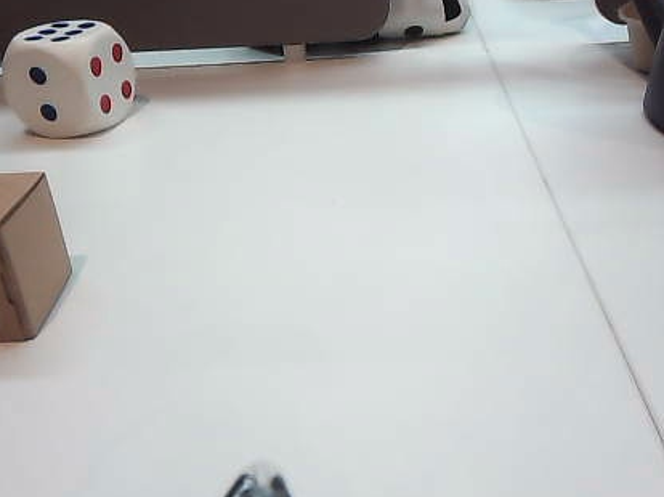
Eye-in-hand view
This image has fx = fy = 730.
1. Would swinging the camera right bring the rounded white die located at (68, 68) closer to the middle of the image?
no
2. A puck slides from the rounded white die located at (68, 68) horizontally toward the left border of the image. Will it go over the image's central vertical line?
no
